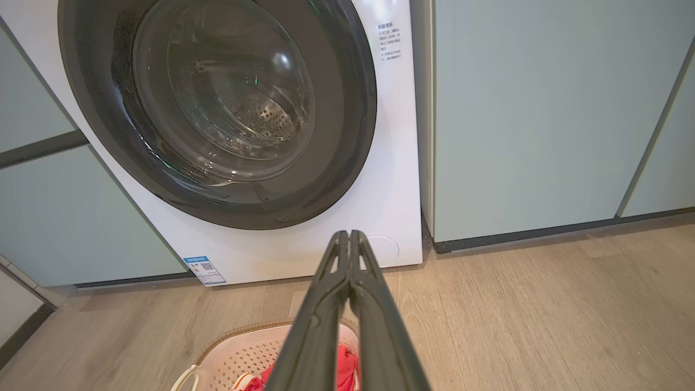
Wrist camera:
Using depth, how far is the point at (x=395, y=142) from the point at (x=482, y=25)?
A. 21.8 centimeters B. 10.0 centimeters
A
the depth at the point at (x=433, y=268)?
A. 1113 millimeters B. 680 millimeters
B
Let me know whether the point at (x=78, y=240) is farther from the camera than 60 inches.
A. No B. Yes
A
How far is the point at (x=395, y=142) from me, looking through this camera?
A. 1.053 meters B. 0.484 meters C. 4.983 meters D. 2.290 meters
B
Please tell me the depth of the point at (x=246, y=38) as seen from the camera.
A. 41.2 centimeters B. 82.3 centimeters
A
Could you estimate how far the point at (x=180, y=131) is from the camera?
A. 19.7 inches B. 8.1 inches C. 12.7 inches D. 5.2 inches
A
